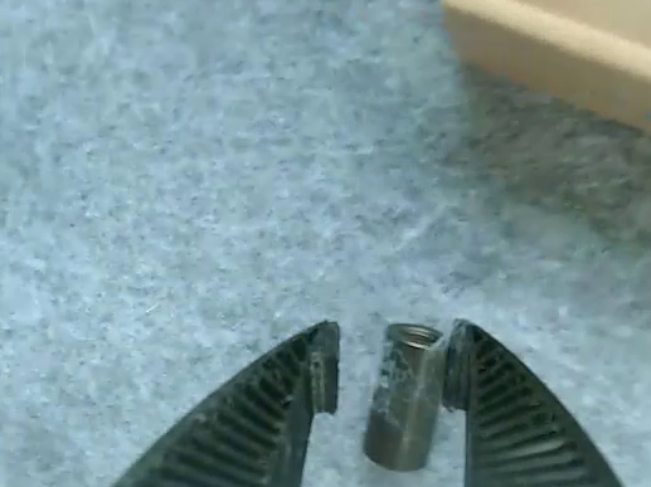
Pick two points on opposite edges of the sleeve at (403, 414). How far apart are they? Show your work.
Actual span ≈ 3.7 cm
Opposite edges: (393, 469), (422, 325)
Span in the image = √((422 - 393)² + (469 - 325)²) = 147 px
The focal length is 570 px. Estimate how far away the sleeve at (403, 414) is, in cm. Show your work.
Depth = focal length · actual span / span in the image = 570 · 3.7 / 147 = 14.3 cm
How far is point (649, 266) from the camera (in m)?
0.142
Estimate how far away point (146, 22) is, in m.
0.165
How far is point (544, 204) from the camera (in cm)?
14.6
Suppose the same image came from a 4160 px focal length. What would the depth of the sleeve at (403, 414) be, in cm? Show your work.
Depth = focal length · actual span / span in the image = 4160 · 3.7 / 147 = 104.7 cm
